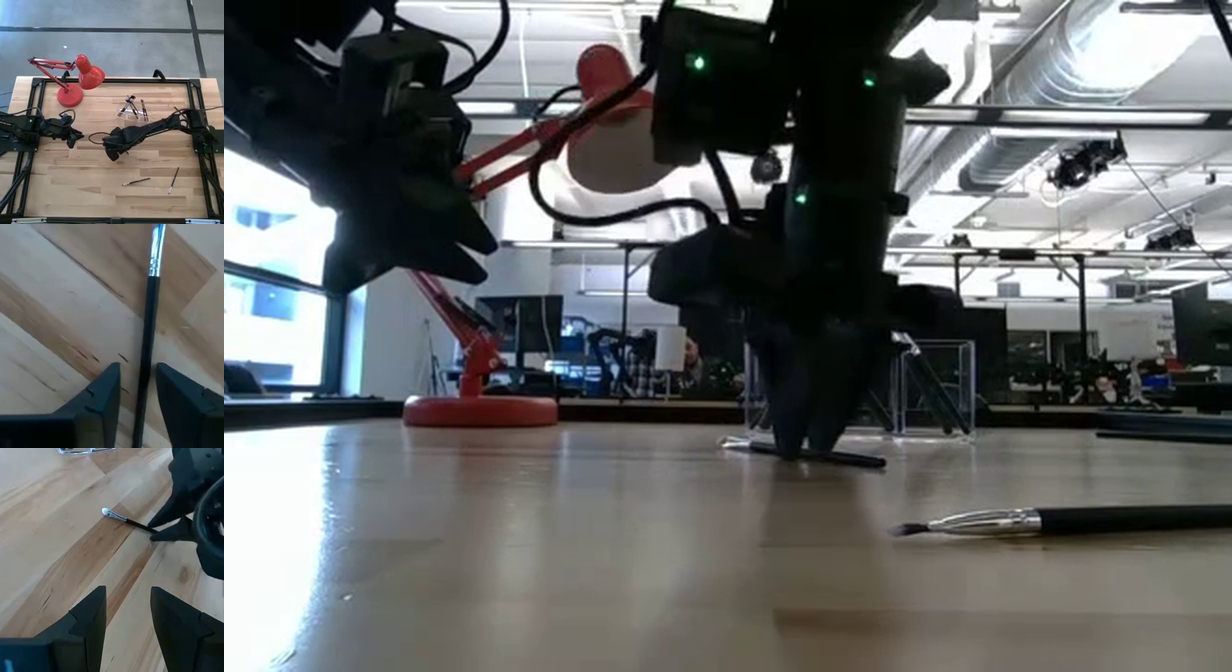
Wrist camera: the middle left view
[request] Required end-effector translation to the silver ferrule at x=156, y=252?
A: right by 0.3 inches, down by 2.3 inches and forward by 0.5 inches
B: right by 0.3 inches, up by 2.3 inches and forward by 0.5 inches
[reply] B
